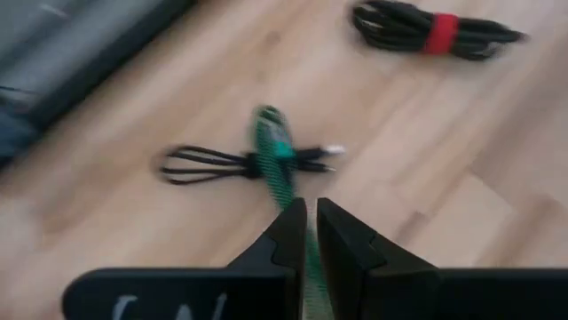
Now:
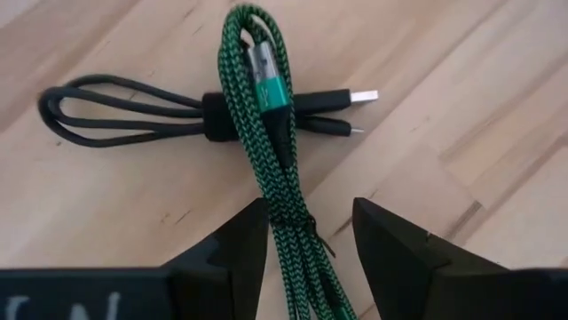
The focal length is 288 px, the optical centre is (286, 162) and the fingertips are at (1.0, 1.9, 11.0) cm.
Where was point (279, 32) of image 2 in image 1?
[285, 118]
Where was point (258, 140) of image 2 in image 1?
[275, 175]
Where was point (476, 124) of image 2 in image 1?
[409, 162]
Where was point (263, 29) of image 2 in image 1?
[275, 117]
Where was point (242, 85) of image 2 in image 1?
[266, 145]
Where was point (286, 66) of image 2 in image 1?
[290, 136]
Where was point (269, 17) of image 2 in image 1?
[278, 110]
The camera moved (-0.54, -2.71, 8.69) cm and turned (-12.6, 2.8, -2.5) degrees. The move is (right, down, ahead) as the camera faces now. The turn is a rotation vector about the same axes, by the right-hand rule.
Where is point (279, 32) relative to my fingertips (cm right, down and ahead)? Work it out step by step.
Match in image 1: (285, 118)
Lens distortion: small, but there's too little parallax to triangulate reliably
Depth by eye ≈ 10.9 cm
Right of the camera = (x - centre x) * depth / focal length = (279 - 286) * 10.9 / 288 = -0.3 cm
Down from the camera = (y - centre y) * depth / focal length = (32 - 162) * 10.9 / 288 = -4.9 cm
Offset = (right, down, depth) - fingertips = (-0.3, -4.9, 10.9) - (1.0, 1.9, 11.0) = (-1.3, -6.8, -0.1) cm
Between the fingers? no
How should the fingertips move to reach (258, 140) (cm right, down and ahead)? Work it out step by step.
Match in image 1: (275, 175)
Lens distortion: small
Without the rotation = (275, 175) rotated by (12.6, -2.8, 2.5) degrees = (261, 110)
Disparity in y = 110 - 140 = -30 px
Pixels from centre = 110 - 162 = -52 px
Depth = (focal length * move down - pixels from centre * move ahead) / disparity = (288 * (-2.71) - (-52) * 8.69) / (-30) = (-780.48 - (-451.88)) / (-30) = -328.6 / (-30) = 11.0 cm
Right of the camera = (x - centre x) * depth / focal length = (258 - 286) * 11.0 / 288 = -1.1 cm
Down from the camera = (y - centre y) * depth / focal length = (140 - 162) * 11.0 / 288 = -0.8 cm
Offset = (right, down, depth) - fingertips = (-1.1, -0.8, 11.0) - (1.0, 1.9, 11.0) = (-2.1, -2.7, 0.0) cm
Between the fingers? no
